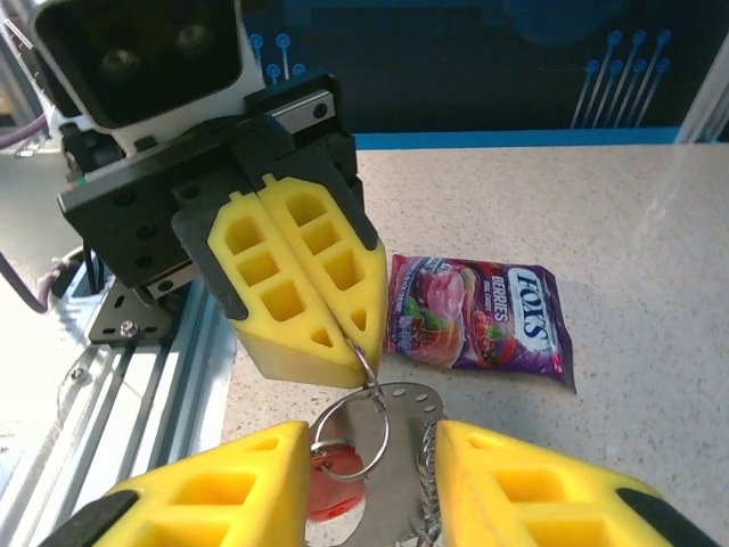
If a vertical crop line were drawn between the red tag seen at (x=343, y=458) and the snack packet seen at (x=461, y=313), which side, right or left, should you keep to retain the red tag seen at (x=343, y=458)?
Left.
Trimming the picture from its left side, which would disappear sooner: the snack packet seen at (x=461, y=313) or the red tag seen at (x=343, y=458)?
The red tag.
